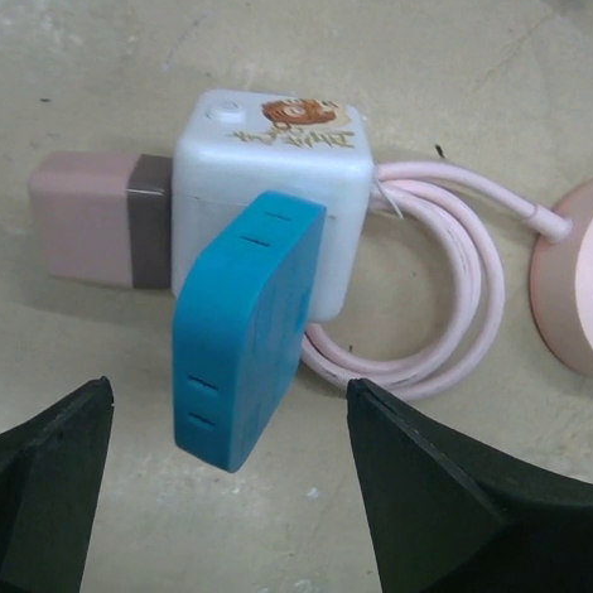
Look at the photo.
Would you need to add to the pink plug at pixel (83,217)'s x-coordinate to reach the centre's x?
Yes.
Tearing strips off a print of this image starting at its top, which of the blue plug at pixel (242,328) or the white cube socket is torn away first?
The white cube socket.
If the picture were flipped upside down, would the white cube socket be above the blue plug at pixel (242,328)?
No.
Would the left-right distance between the pink plug at pixel (83,217) and the white cube socket start shrinking if the pink plug at pixel (83,217) rolled toward the right of the picture?
Yes.
